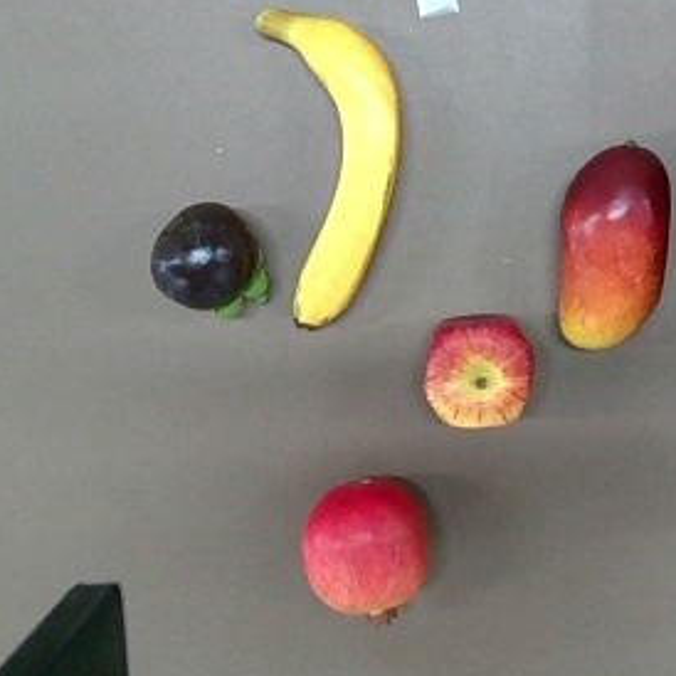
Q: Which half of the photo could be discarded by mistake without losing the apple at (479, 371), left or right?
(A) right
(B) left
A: B
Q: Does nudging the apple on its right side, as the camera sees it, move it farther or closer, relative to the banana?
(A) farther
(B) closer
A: B
